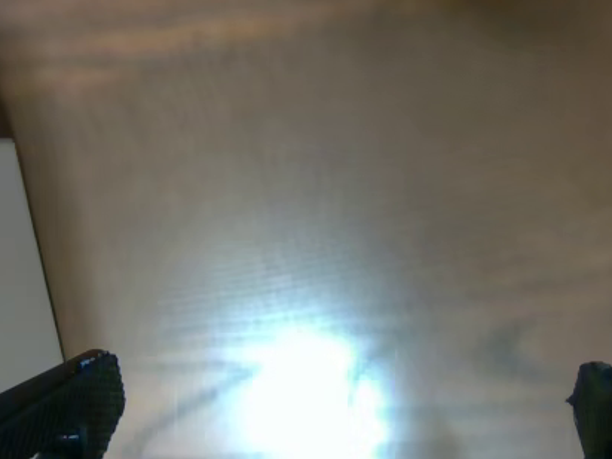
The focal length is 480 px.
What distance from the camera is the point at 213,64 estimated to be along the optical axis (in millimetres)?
262

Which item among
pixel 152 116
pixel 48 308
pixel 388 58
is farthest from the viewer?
pixel 48 308

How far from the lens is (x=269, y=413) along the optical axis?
298mm

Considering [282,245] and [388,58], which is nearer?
[388,58]

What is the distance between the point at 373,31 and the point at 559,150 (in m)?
0.118

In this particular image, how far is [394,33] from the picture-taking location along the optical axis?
0.247 metres

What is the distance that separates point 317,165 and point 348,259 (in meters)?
0.056

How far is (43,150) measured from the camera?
283mm

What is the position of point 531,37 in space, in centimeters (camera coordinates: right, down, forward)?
(11.7, -10.0, 23.9)

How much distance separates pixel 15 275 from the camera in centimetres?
27.2

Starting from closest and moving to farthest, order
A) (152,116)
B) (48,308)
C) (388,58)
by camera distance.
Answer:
(388,58) → (152,116) → (48,308)

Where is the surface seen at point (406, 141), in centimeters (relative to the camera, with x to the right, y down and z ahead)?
(5.5, -4.8, 25.8)

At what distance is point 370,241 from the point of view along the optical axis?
0.270 m

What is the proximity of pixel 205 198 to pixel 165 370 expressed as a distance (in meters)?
0.110

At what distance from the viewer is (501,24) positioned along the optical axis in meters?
0.240

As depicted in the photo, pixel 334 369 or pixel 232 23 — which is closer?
pixel 232 23

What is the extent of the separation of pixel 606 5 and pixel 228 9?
0.197 metres

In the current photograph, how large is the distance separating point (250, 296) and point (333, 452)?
0.363 feet

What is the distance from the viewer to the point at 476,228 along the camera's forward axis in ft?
0.858

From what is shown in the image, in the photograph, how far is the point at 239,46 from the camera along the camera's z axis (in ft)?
0.849

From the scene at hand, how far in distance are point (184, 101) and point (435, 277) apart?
0.558 feet

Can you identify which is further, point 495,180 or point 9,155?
point 9,155

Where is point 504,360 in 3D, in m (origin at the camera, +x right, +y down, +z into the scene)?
(0.116, 0.076, 0.274)
